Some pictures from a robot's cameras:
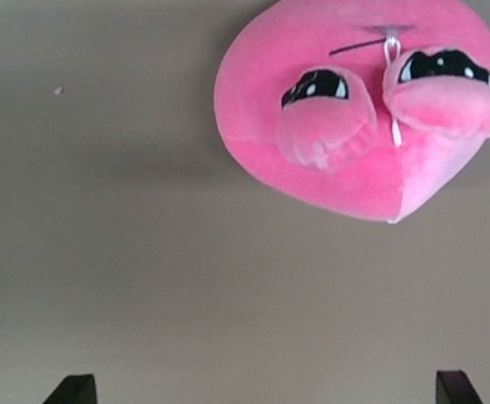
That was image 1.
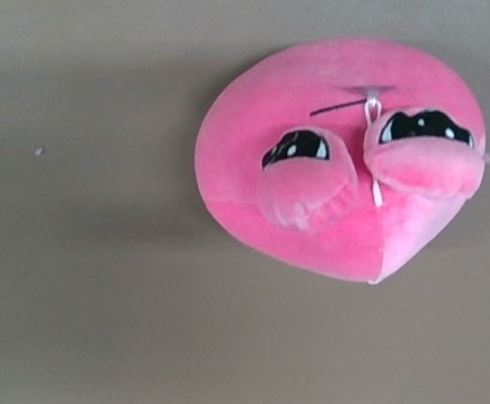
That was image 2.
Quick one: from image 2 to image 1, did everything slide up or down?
Up
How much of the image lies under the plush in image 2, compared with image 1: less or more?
Less
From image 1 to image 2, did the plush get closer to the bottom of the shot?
Yes
